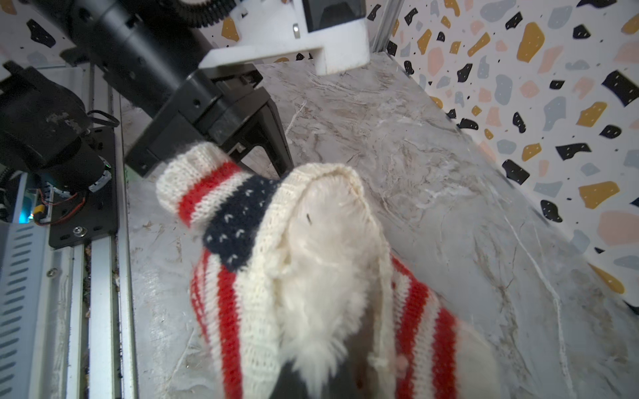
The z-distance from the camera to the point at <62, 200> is 12.4 inches.
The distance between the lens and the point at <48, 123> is 9.5 inches.
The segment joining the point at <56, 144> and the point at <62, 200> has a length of 4.2 inches.
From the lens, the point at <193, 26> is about 4.8 inches away.
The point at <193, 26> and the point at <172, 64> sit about 1.0 inches from each other.
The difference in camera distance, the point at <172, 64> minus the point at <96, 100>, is -12.3 inches.
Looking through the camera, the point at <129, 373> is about 9.6 inches away.
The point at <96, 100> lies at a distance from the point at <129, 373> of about 17.8 inches.
